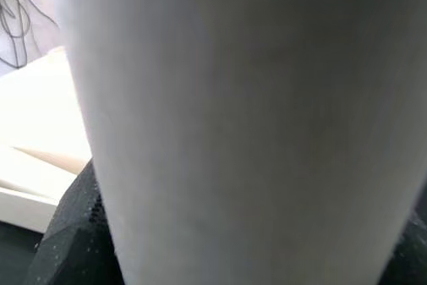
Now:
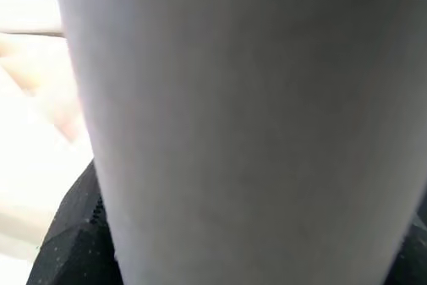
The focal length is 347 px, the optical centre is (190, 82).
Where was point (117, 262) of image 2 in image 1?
on the gripper
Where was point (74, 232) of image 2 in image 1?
on the gripper
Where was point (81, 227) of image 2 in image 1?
on the gripper
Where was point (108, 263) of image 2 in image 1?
on the gripper
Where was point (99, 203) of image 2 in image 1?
on the gripper
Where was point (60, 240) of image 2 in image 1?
on the gripper
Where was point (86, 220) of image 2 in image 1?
on the gripper
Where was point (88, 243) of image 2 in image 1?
on the gripper
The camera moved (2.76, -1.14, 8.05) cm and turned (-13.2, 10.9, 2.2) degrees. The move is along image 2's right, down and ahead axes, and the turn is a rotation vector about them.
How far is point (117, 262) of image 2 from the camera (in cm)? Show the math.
In image 1: it moves with the camera, so can't triangulate
Estimated depth ≈ 6.3 cm
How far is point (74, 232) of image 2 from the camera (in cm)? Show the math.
In image 1: it moves with the camera, so can't triangulate
Estimated depth ≈ 6.0 cm
